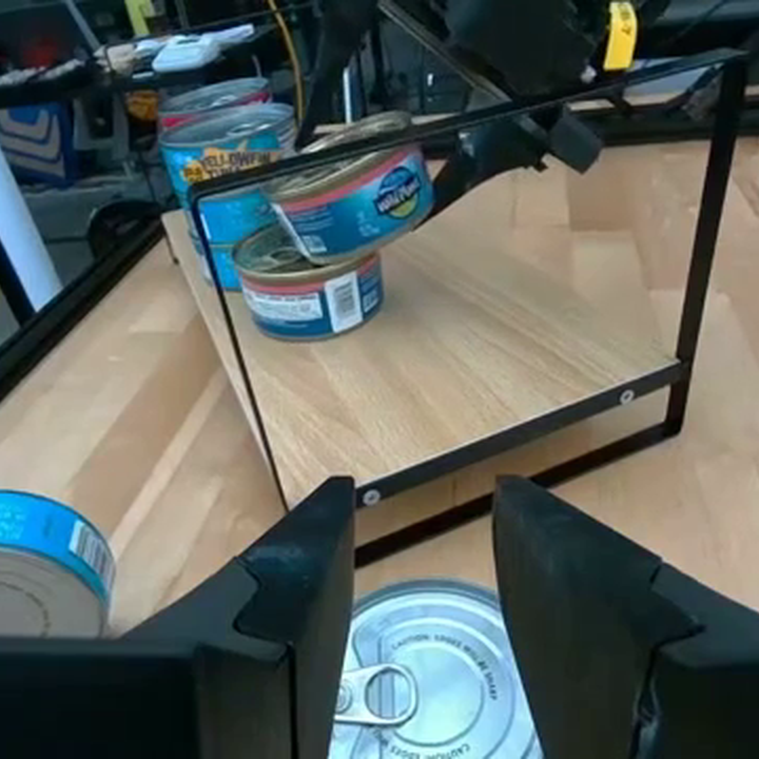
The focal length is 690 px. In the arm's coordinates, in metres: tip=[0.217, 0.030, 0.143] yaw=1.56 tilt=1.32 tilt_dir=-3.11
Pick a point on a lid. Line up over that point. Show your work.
Lid: at (429, 625)
Going straight down, the gripper lands: below the image
Gap right in the image: about -0.008 m
Gap up in the image: about 0.092 m
Image right, in the arm's axes = (cos(yaw), sin(yaw)) = (cos(1.56), sin(1.56)) = (0.011, 1.000)
Image up, in the arm's axes = (-sin(yaw), cos(yaw)) = (-1.000, 0.011)
Move = gap right * image right + gap up * image up = -0.008 * (0.011, 1.000) + 0.092 * (-1.000, 0.011) = (-0.092, -0.007) m
Target = tip + move = (0.217, 0.030) + (-0.092, -0.007) = (0.125, 0.023) m
Length of the move = sqrt((-0.092)^2 + (-0.007)^2) = 0.092 m
Lined up to begin with (within 0.02 m)? 0.092 >= 0.02, so no
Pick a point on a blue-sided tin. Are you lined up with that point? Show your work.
Blue-sided tin: at (310, 302)
Going straight down, the gripper lands: below the image
Gap right in the image: about -0.055 m
Gap up in the image: about 0.249 m
Image right, in the arm's axes = (cos(yaw), sin(yaw)) = (cos(1.56), sin(1.56)) = (0.011, 1.000)
Image up, in the arm's axes = (-sin(yaw), cos(yaw)) = (-1.000, 0.011)
Move = gap right * image right + gap up * image up = -0.055 * (0.011, 1.000) + 0.249 * (-1.000, 0.011) = (-0.250, -0.052) m
Target = tip + move = (0.217, 0.030) + (-0.250, -0.052) = (-0.033, -0.022) m
Length of the move = sqrt((-0.250)^2 + (-0.052)^2) = 0.255 m
Lined up (within 0.02 m)? 0.255 >= 0.02, so no
